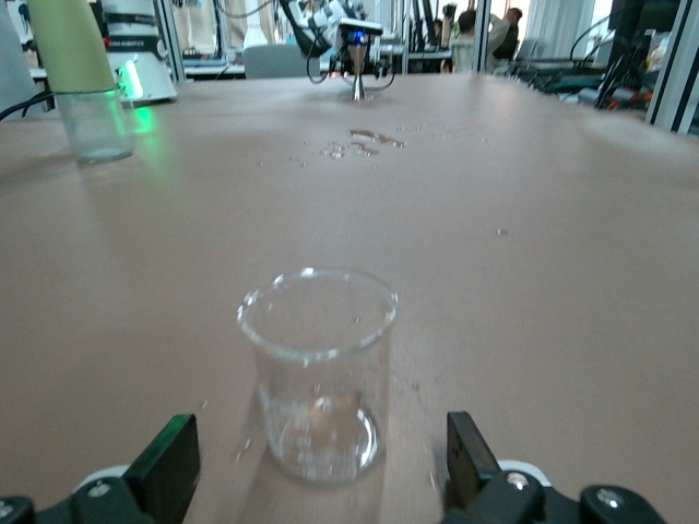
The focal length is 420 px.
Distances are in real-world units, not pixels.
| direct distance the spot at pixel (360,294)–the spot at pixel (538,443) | 5 inches |
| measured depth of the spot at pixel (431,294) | 10 inches |
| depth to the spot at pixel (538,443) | 6 inches |
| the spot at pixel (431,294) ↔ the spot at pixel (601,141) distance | 19 inches |
